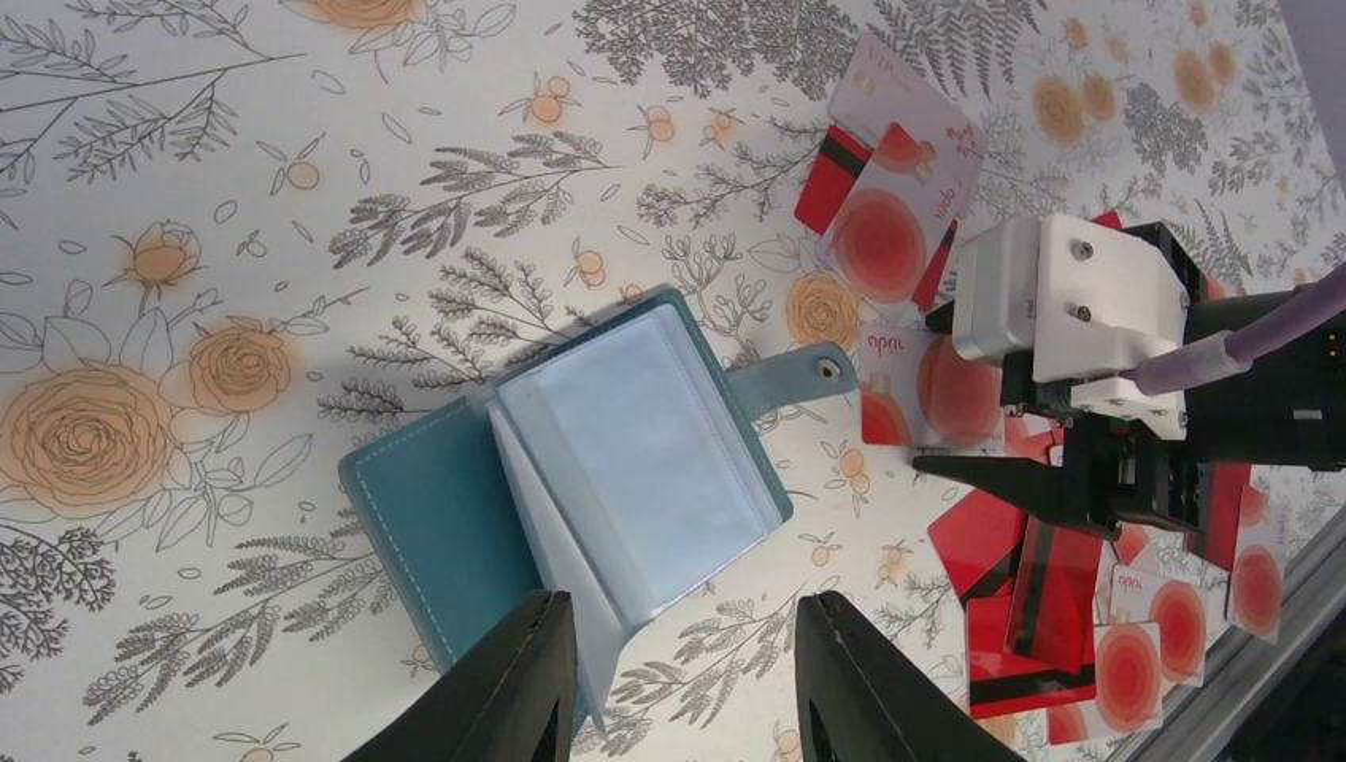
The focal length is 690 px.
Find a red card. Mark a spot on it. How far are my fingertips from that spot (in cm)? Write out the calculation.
Where the fingertips would meet: at (689, 627), depth ~ 9.5 cm
Red card: at (978, 527), depth ~ 32.5 cm
Forward = object depth - fingertip depth = 32.5 - 9.5 = 23.0 cm
Right of the fingertips ~ 14.2 cm
Down from the fingertips ~ 3.6 cm
Total distance = sqrt(forward**2 + right**2 + down**2) = sqrt(23.0**2 + 14.2**2 + 3.6**2) = 27.3 cm
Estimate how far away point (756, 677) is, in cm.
26.9
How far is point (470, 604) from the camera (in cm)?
21.1
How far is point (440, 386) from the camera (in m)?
0.232
